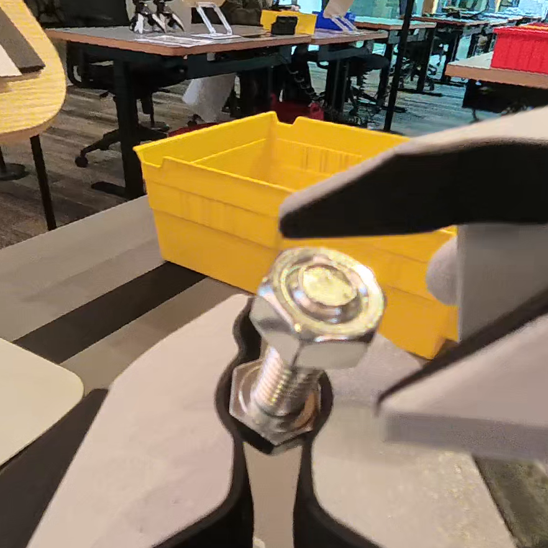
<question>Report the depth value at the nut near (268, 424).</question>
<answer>The depth is 0.084 m.</answer>
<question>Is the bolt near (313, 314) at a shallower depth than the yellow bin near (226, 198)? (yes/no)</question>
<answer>Yes.</answer>
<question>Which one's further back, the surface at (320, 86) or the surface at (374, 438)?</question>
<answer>The surface at (320, 86) lies farther out.</answer>
